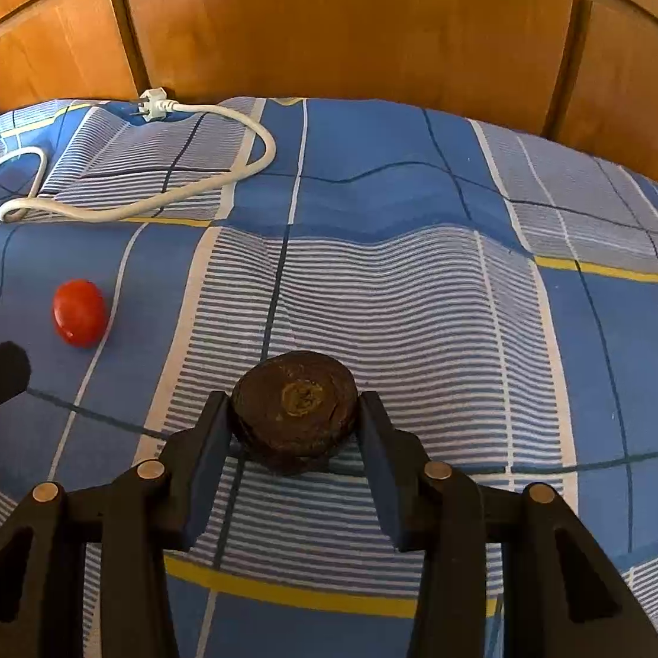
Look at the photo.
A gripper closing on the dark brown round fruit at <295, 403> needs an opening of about four centimetres.
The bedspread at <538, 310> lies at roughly fourteen centimetres from the camera.
